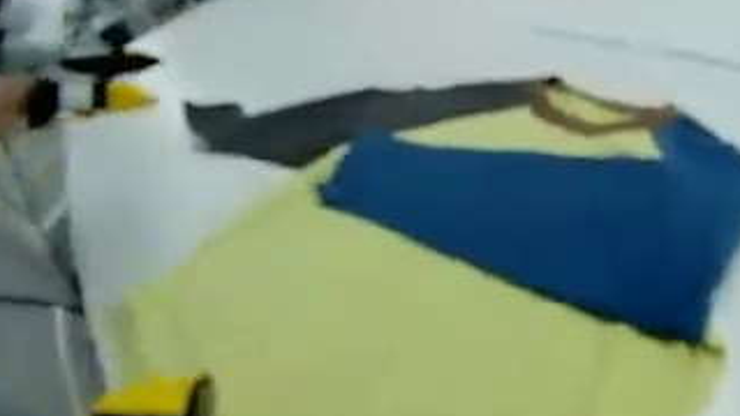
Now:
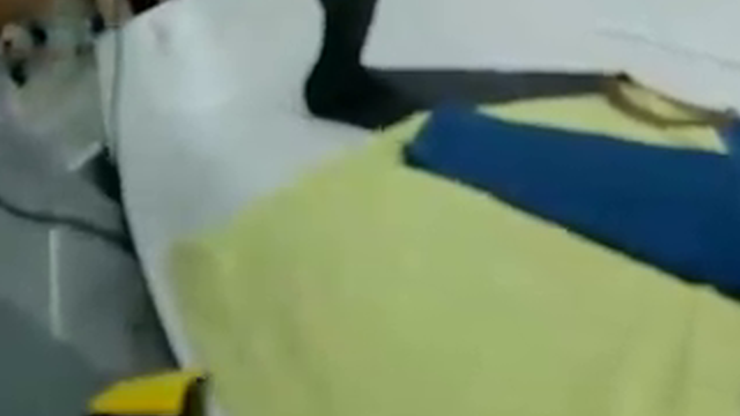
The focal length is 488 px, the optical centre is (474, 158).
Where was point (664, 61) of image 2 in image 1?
[602, 56]
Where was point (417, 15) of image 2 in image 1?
[349, 36]
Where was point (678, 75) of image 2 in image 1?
[616, 71]
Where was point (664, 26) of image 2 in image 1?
[605, 18]
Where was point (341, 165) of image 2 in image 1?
[262, 210]
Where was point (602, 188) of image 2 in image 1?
[515, 215]
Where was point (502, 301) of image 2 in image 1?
[401, 352]
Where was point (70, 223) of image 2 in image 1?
[25, 289]
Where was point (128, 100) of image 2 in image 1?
[85, 153]
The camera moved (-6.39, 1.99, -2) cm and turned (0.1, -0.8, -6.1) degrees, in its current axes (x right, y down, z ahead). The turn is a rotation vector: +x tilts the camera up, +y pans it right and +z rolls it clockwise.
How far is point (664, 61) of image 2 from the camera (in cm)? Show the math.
Same point in image 1: (602, 56)
Lens distortion: too large to triangulate
Estimated depth ≈ 51.7 cm
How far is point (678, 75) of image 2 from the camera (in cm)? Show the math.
Same point in image 1: (616, 71)
Lens distortion: too large to triangulate
Estimated depth ≈ 48.5 cm
